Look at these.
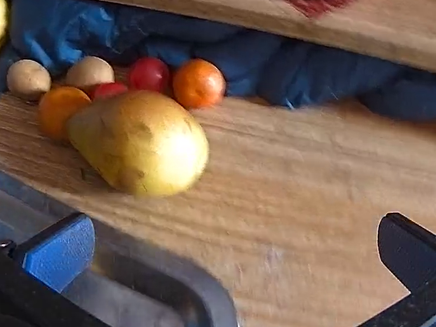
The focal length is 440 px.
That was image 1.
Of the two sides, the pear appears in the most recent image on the left.
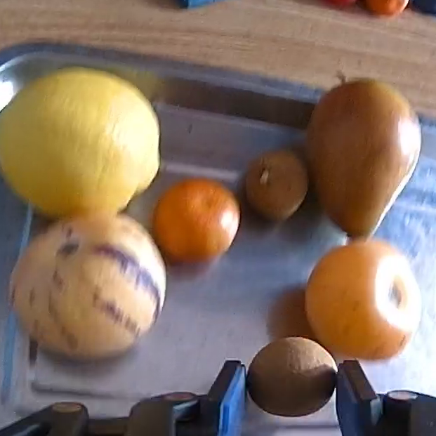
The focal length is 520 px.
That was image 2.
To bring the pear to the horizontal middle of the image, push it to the left.
